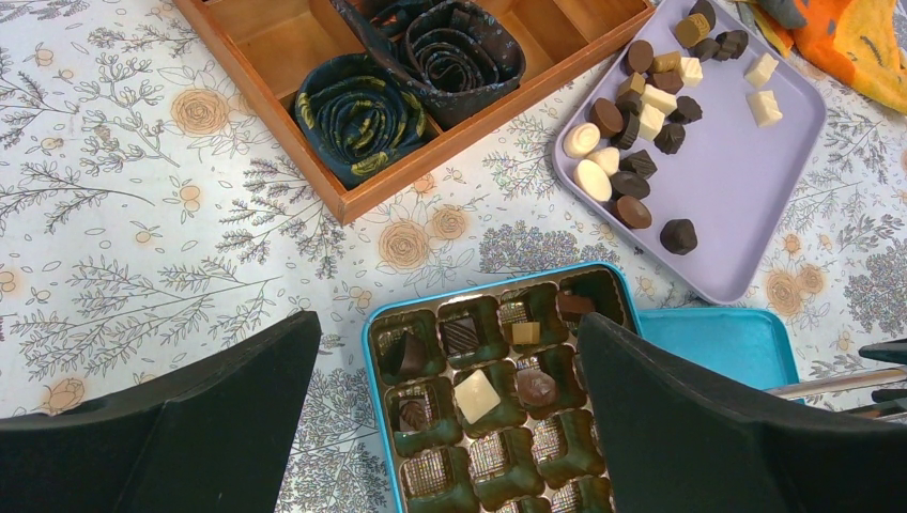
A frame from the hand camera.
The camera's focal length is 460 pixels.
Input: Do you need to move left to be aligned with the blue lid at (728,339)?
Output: no
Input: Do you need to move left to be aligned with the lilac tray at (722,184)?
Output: no
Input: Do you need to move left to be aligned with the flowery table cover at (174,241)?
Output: yes
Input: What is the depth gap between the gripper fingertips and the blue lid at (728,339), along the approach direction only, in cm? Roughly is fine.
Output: 13 cm
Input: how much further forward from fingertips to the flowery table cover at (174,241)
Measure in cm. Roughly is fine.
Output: 13 cm
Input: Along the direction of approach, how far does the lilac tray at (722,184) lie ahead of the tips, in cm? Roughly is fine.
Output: 26 cm
